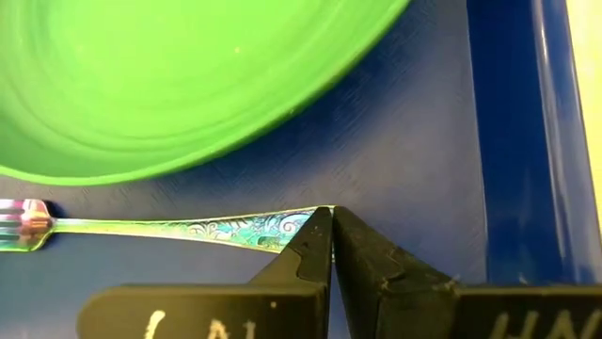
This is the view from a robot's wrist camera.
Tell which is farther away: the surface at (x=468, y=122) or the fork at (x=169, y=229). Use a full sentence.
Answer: Checking the surface at (x=468, y=122) against the fork at (x=169, y=229), the farther from the camera turns out to be the fork at (x=169, y=229).
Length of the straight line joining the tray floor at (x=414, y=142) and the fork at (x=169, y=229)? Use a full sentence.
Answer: From the tray floor at (x=414, y=142) to the fork at (x=169, y=229) it is 104mm.
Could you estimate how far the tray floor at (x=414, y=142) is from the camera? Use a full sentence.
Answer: The camera is separated from the tray floor at (x=414, y=142) by 111mm.
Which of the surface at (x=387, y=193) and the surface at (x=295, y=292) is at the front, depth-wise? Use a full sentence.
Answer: Of the surface at (x=387, y=193) and the surface at (x=295, y=292), the one in front from the camera's view is the surface at (x=295, y=292).
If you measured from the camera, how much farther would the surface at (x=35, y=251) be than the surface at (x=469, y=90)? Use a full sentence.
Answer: Relative to the surface at (x=469, y=90), the surface at (x=35, y=251) is further back by 34mm.
